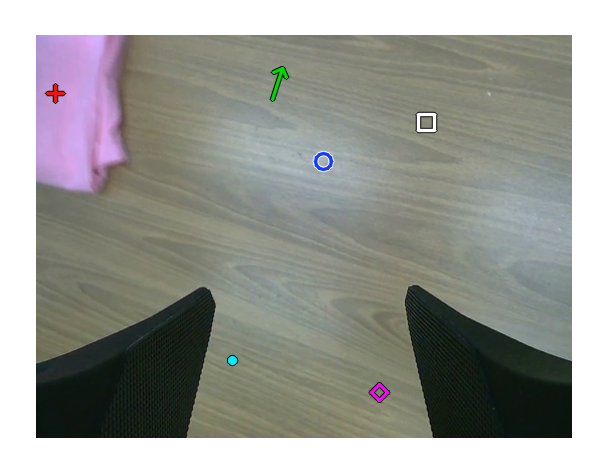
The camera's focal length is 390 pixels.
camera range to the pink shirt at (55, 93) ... 396 mm
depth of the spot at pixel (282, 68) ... 333 mm
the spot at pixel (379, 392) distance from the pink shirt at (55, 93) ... 413 mm
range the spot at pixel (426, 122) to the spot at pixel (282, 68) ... 128 mm
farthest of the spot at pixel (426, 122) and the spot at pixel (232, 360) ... the spot at pixel (232, 360)
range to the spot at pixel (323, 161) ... 324 mm
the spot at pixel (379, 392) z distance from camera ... 315 mm
